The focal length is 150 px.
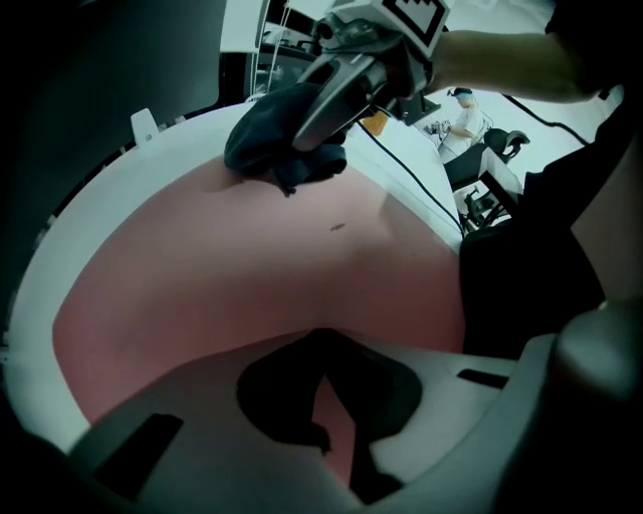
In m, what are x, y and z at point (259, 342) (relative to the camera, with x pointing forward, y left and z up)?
(0.094, 0.043, -0.061)

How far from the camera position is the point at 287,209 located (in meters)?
0.15

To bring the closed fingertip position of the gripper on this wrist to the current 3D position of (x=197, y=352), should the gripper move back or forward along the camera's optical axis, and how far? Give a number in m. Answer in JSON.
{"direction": "back", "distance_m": 0.034}

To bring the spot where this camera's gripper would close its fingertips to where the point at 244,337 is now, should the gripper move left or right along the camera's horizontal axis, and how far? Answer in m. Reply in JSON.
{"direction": "left", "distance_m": 0.061}

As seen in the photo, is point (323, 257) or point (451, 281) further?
point (451, 281)

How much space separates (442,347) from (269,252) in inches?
9.00

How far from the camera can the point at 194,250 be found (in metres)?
0.10

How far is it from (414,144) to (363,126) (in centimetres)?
35.8

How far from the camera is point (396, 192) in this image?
0.24m

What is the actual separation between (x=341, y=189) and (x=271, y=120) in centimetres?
11.6

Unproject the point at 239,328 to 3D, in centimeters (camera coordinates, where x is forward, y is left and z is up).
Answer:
(9.3, 5.7, -5.1)

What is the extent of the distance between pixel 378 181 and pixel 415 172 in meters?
0.17

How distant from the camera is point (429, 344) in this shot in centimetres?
13.9

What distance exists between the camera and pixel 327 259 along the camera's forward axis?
0.14 meters

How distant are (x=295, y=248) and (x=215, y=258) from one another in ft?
0.22

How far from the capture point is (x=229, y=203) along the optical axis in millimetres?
130

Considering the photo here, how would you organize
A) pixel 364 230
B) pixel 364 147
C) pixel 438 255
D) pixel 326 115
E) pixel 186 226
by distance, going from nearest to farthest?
pixel 326 115
pixel 186 226
pixel 364 230
pixel 438 255
pixel 364 147

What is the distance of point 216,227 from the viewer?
0.384ft

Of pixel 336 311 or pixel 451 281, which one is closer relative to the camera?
pixel 336 311

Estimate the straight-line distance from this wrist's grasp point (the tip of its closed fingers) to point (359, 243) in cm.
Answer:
8.8

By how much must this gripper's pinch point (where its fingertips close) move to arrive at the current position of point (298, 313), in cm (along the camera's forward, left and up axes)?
(0.1, 2.5, 0.9)

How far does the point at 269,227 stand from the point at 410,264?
0.17 metres

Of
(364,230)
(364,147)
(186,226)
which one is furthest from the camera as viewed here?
(364,147)

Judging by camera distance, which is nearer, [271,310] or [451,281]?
[271,310]

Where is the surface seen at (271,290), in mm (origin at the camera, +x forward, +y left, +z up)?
(112, 38, -26)

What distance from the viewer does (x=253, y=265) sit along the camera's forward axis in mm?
115

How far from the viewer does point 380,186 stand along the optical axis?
0.23m
